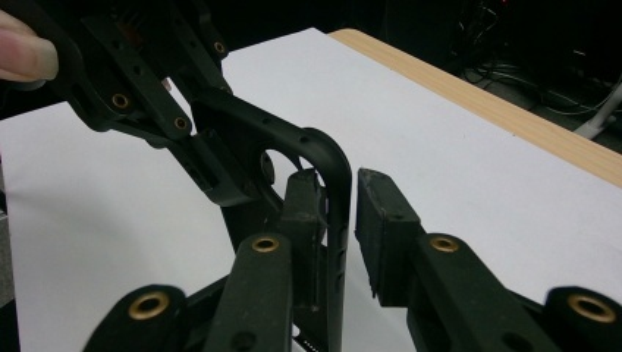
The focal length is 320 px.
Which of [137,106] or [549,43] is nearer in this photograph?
[137,106]

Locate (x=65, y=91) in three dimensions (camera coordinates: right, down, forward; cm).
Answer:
(-8.5, -2.9, 11.0)

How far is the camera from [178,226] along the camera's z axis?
29.2cm

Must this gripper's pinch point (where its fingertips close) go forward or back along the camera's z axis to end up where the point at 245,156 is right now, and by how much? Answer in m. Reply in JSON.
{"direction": "forward", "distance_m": 0.021}

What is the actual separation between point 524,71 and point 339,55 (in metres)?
1.653

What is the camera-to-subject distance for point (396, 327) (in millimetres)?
230

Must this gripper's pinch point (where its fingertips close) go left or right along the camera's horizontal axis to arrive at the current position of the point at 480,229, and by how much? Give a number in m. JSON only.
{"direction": "right", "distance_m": 0.145}

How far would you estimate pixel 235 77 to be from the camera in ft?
1.570

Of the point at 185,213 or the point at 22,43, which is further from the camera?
the point at 185,213

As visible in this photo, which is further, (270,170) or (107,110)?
(270,170)

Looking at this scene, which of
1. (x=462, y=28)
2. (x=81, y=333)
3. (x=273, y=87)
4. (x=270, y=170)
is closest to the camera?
(x=270, y=170)

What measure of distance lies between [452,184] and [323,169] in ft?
0.893

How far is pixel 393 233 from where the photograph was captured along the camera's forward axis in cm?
7.3

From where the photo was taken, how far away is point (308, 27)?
1.514 metres

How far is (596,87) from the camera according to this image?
156.6cm

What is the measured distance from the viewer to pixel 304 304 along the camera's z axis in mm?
77

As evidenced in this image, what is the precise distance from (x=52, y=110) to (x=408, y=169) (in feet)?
1.504

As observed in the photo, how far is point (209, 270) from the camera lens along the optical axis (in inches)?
10.30

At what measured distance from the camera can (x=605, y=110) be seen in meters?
1.321

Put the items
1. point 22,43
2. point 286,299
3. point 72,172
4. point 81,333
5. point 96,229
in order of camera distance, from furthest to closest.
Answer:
1. point 72,172
2. point 96,229
3. point 81,333
4. point 22,43
5. point 286,299

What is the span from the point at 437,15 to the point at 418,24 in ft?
0.297

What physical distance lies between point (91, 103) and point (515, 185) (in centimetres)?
35.9

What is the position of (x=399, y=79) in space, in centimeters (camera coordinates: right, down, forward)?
(13.2, -14.1, 46.9)

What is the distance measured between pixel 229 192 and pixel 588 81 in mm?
2080

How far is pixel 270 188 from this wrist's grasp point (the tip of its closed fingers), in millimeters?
39

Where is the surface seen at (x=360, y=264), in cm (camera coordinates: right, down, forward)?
(4.1, 7.4, 26.4)

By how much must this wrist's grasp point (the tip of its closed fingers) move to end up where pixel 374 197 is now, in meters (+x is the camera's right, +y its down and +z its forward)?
(0.008, -0.001, -0.028)
